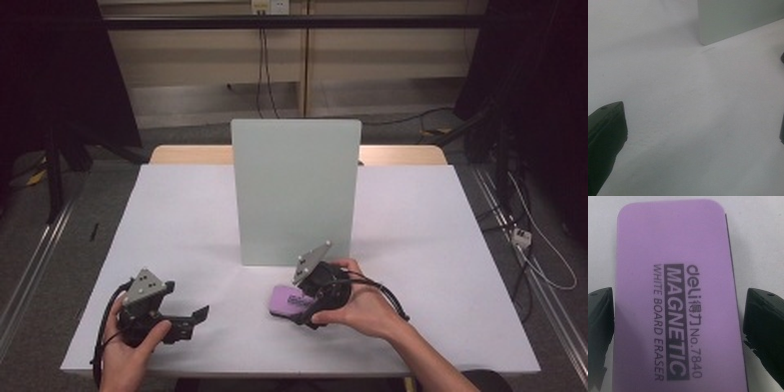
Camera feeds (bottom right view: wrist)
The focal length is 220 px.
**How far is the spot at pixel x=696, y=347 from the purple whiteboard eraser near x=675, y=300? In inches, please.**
about 0.8 in

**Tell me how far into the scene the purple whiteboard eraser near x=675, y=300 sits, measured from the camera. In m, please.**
about 0.088 m

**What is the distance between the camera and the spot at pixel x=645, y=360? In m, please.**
about 0.082 m

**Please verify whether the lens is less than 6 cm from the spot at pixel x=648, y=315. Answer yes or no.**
no

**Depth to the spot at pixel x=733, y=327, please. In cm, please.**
about 8.8 cm

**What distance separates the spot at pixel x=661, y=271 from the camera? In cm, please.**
about 9.1 cm

